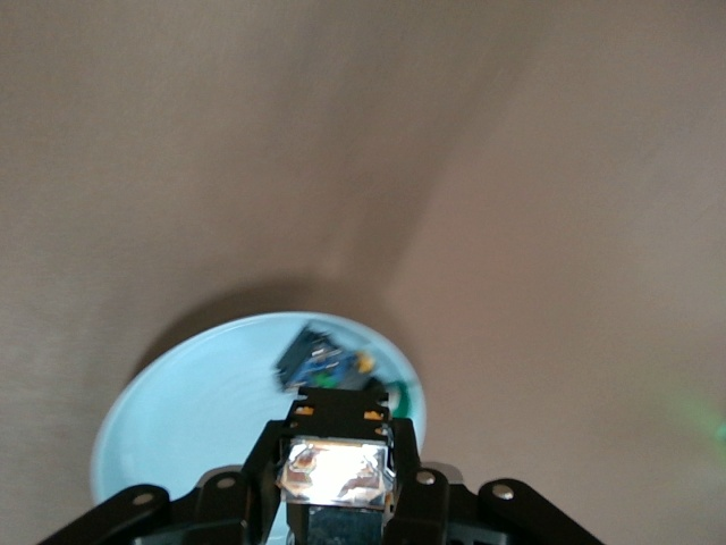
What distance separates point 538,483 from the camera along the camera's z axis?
375mm

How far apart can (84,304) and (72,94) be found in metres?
0.10

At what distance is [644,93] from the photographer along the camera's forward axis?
0.905 feet

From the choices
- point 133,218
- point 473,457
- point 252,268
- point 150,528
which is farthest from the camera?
point 473,457

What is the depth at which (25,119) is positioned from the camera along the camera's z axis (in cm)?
18.0

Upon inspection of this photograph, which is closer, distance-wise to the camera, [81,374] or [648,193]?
[81,374]

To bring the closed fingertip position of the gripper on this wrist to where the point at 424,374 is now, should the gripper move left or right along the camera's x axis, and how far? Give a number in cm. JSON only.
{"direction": "right", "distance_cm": 4.9}

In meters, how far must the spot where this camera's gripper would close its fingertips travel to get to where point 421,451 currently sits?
0.17

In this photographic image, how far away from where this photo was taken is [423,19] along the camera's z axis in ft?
0.71

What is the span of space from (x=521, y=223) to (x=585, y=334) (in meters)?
0.12

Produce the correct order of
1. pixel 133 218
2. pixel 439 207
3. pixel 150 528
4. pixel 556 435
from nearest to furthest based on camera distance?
pixel 150 528 → pixel 133 218 → pixel 439 207 → pixel 556 435

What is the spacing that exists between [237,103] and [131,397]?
0.16 metres

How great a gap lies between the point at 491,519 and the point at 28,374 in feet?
0.74

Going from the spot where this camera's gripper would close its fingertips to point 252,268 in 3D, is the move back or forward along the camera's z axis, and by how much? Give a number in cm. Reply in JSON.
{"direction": "forward", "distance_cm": 6.8}

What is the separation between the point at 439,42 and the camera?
0.22 m

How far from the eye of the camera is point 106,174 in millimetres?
196

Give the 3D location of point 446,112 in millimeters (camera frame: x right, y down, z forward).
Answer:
(43, -89, 238)

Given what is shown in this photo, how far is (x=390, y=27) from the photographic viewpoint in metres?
0.21

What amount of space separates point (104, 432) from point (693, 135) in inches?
16.01

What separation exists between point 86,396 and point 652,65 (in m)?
0.38

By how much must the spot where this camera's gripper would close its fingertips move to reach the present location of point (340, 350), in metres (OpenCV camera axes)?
(-0.004, -0.022, 0.079)

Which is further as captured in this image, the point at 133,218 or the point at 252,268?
the point at 252,268

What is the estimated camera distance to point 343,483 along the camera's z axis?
129 mm

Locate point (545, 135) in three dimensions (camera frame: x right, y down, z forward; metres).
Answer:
(0.107, -0.085, 0.262)

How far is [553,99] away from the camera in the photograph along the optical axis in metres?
0.26

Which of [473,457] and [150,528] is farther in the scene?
[473,457]

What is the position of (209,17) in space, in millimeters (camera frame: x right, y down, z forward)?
(-68, -112, 189)
